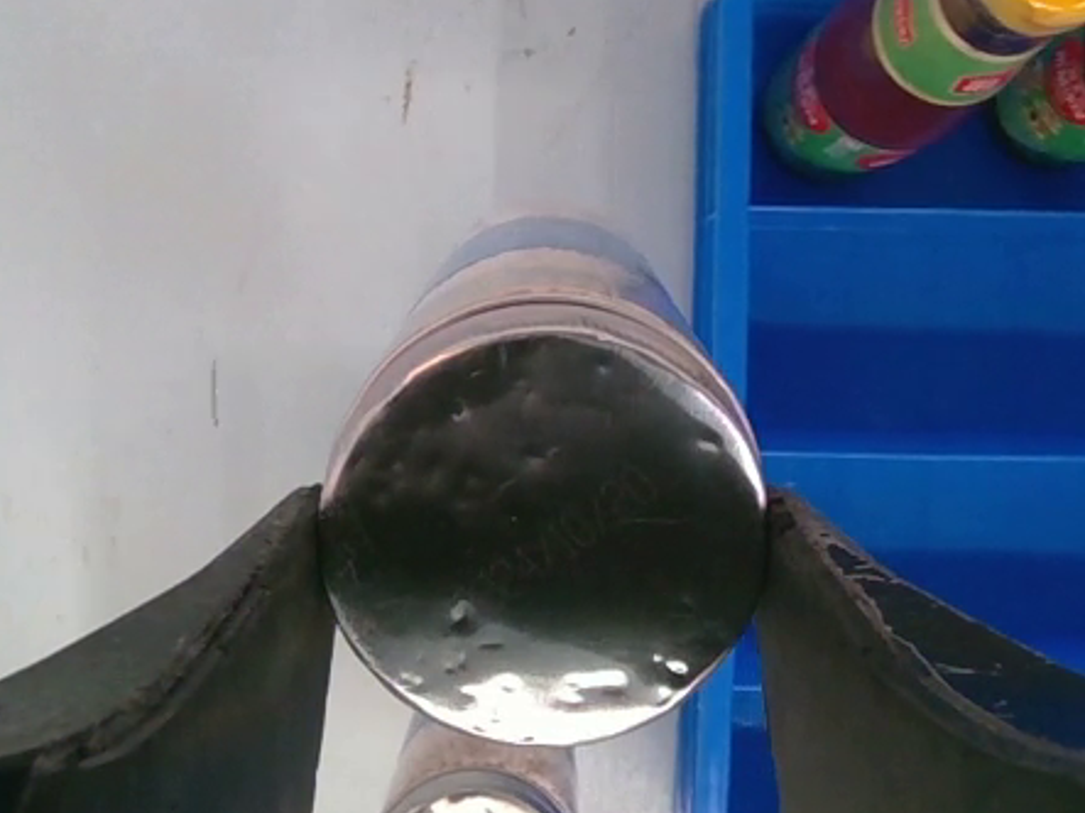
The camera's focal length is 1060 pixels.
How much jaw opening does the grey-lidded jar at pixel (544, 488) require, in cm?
5.7 cm, roughly.
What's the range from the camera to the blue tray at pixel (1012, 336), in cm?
The depth is 41.4 cm.
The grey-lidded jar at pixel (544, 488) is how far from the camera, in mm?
127 mm or so.
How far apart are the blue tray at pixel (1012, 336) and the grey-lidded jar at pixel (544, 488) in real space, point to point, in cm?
About 34.1 cm apart.
